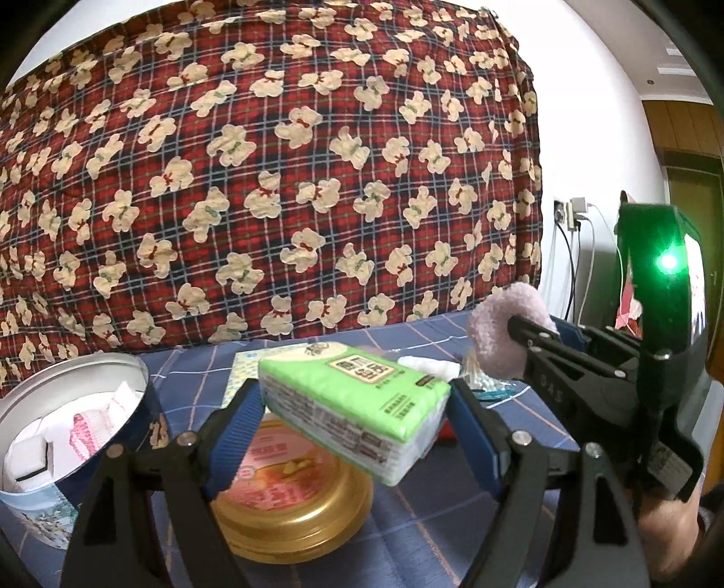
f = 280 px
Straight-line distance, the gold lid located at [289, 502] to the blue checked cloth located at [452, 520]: 0.115 meters.
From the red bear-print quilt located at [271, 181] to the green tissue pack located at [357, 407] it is 0.403 meters.
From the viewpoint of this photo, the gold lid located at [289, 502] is 0.120 meters away.
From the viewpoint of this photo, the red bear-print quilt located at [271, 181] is 0.385 meters away.
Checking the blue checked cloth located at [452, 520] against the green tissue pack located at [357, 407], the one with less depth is the green tissue pack.
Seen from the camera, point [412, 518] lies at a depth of 0.150 meters.
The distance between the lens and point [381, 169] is 0.444 meters.
